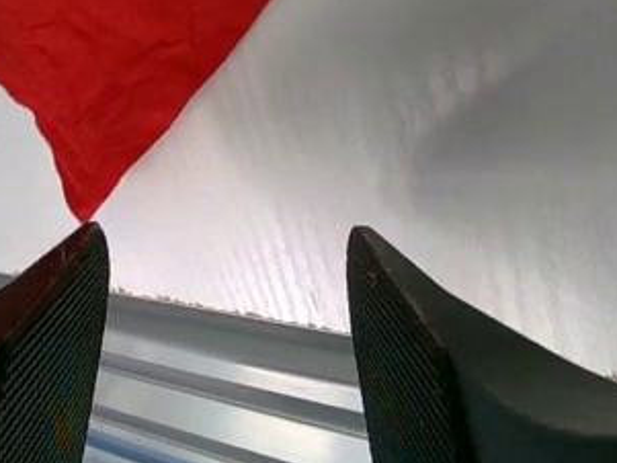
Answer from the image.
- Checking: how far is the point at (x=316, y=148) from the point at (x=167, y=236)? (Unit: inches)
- 2.5 in
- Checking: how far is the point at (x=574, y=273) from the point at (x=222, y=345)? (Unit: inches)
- 4.2 in
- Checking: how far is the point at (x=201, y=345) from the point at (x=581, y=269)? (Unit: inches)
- 4.6 in
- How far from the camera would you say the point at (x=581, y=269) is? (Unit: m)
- 0.151 m
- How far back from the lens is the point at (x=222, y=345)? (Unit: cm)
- 22.6 cm
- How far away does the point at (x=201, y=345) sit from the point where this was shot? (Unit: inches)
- 9.1 in
